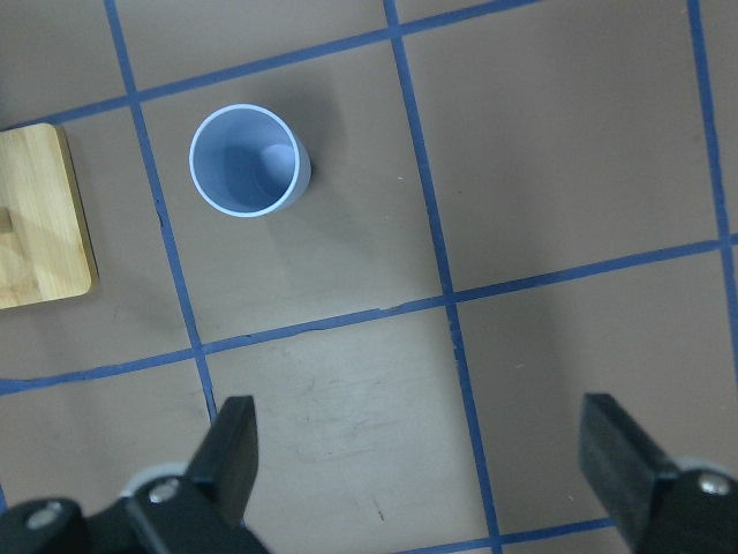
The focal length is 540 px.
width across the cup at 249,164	8.1 centimeters
